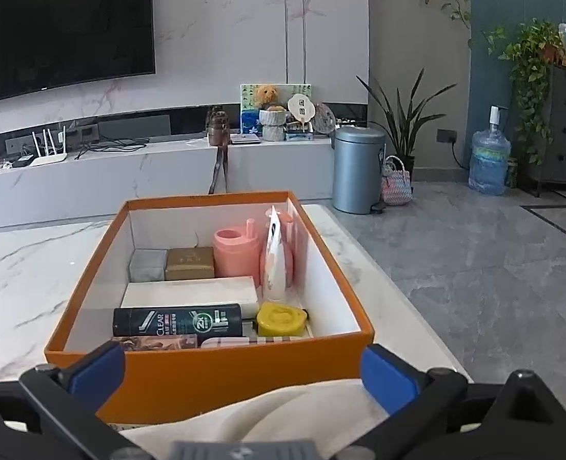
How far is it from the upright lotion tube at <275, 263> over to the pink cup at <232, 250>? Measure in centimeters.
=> ~5.3 centimetres
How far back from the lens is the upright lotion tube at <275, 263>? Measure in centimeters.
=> ~41.8 centimetres
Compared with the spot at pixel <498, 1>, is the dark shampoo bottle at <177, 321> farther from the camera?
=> no
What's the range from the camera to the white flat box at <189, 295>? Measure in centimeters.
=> ~40.2 centimetres
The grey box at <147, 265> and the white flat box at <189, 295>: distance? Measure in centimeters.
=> ~7.2 centimetres
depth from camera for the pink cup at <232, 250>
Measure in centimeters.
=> ~43.4 centimetres
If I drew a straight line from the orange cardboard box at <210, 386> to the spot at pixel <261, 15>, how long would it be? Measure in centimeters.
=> ~196.5 centimetres
